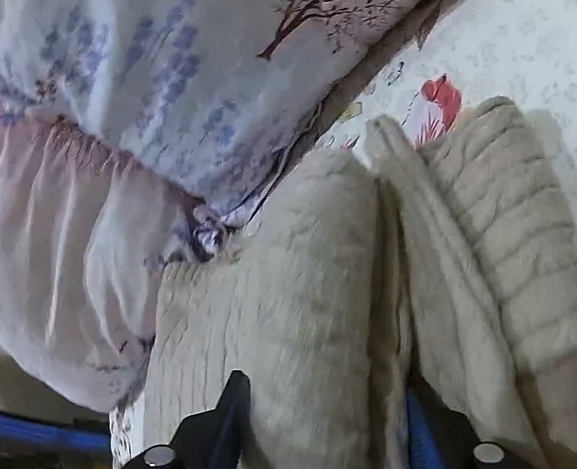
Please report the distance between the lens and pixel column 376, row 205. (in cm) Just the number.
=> 12.8
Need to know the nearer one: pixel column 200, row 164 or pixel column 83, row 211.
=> pixel column 200, row 164
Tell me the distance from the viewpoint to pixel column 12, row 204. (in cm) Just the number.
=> 28.6
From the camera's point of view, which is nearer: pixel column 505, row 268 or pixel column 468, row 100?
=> pixel column 505, row 268
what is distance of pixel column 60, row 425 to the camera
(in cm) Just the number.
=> 86.4
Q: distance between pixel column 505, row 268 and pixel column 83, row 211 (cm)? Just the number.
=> 31.2
